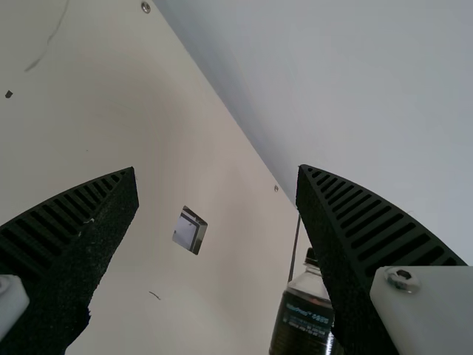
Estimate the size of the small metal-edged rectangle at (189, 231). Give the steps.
Real size ≈ 4.9 cm
Edge pixels: (184, 247), (196, 213)
Size in the image = √((196 − 184)² + (247 − 213)²) = 36 px
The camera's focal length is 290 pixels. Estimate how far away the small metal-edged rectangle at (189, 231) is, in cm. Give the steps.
Distance = focal length × real size ÷ size in the image = 290 × 4.9 ÷ 36 = 39.5 cm
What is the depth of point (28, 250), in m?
0.079
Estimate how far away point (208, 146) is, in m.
0.437
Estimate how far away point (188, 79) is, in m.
0.404
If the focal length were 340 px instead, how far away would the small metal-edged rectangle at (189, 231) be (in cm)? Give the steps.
Distance = focal length × real size ÷ size in the image = 340 × 4.9 ÷ 36 = 46.3 cm
